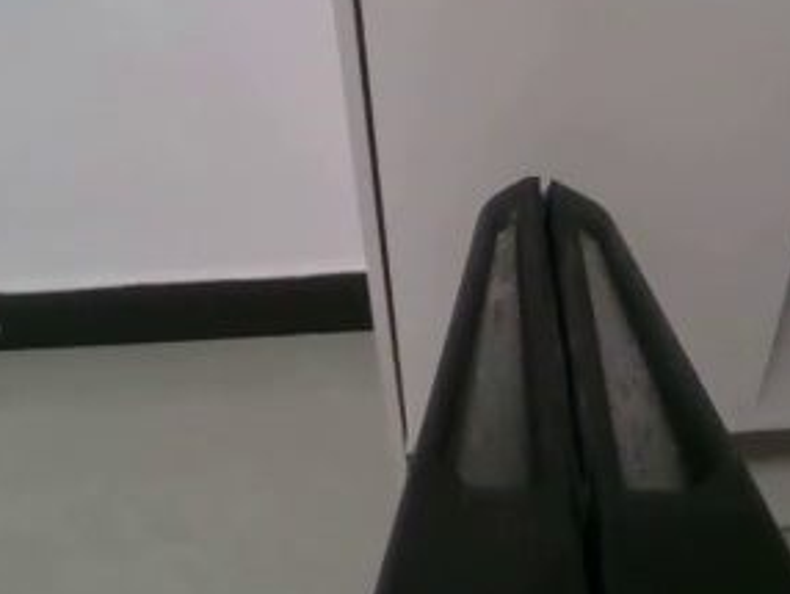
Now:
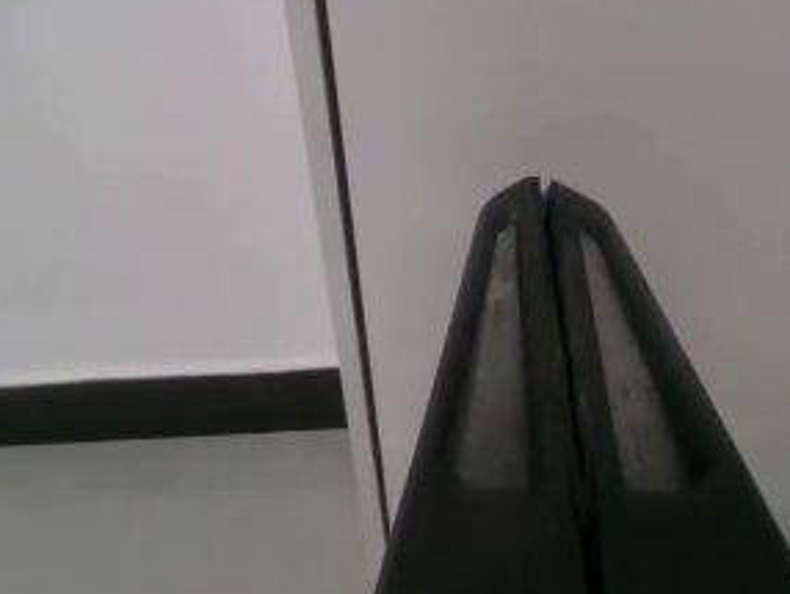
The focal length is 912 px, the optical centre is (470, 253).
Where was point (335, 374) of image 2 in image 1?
[353, 277]
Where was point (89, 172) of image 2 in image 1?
[143, 92]
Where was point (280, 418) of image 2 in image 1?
[306, 321]
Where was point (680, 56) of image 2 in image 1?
out of view
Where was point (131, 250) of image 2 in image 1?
[177, 162]
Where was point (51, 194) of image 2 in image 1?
[110, 112]
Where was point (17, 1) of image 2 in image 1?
out of view
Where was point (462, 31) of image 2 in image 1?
out of view
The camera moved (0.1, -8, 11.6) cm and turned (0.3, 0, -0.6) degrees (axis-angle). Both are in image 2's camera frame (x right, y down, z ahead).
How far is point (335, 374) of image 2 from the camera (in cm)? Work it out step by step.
Same point in image 1: (353, 277)
Lens distortion: small
With the camera's turn undone = (353, 277) rotated by (-0.3, 0, 0.6) degrees = (353, 281)
Disparity in y = 281 - 374 = -93 px
Pixels from centre = 281 - 253 = 28 px
Depth = (focal length * move down - pixels from centre * move ahead) / disparity = (912 * (-8) - 28 * 11.6) / (-93) = (-7296 - 324.8) / (-93) = -7620.8 / (-93) = 81.9 cm
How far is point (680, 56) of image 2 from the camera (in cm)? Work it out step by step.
Same point in image 1: out of view, so can't triangulate
Depth ~ 31.9 cm
